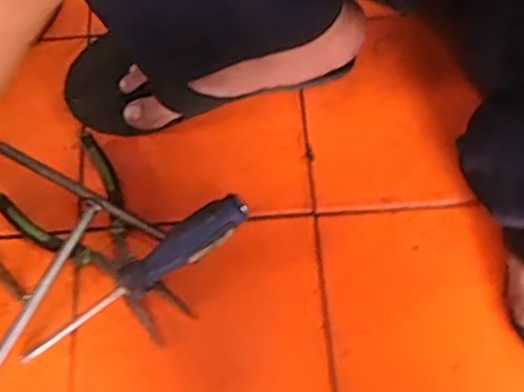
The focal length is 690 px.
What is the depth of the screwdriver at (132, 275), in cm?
53.4
